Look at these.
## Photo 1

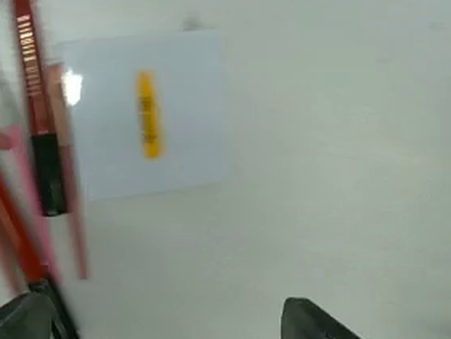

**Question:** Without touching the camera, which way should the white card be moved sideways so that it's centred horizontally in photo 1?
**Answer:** right

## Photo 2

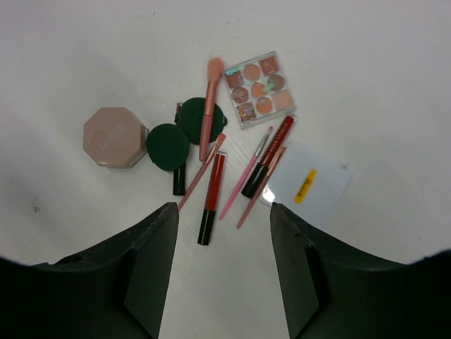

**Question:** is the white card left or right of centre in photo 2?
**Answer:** right

